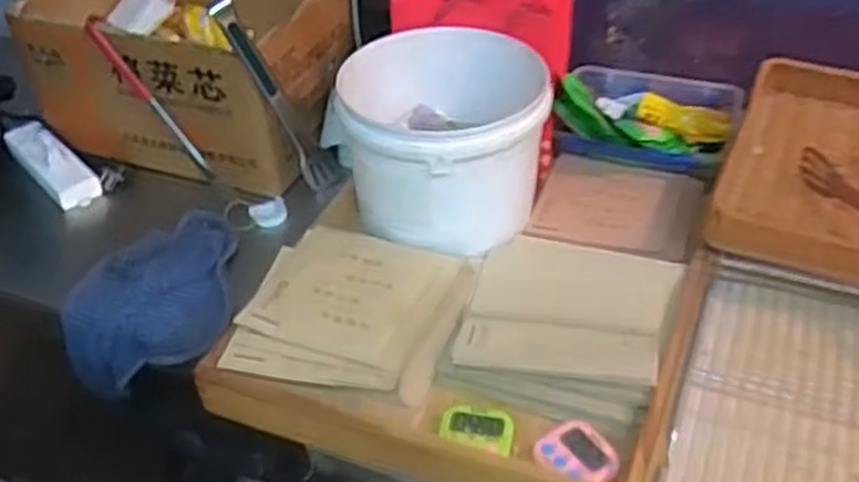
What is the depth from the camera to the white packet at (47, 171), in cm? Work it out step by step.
Edge pixels: (17, 126), (90, 203)
Actual span across the view: about 13.8 cm
Apparent span = sqrt((90 - 17)^2 + (203 - 126)^2) = 106 px
Focal length: about 890 px
Distance from the camera = focal length * actual span / apparent span = 890 * 13.8 / 106 = 115.9 cm
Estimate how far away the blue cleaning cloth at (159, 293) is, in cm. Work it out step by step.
Edge pixels: (64, 341), (236, 247)
Actual span across the view: about 22.2 cm
Apparent span = sqrt((236 - 64)^2 + (341 - 247)^2) = 196 px
Distance from the camera = focal length * actual span / apparent span = 890 * 22.2 / 196 = 100.8 cm
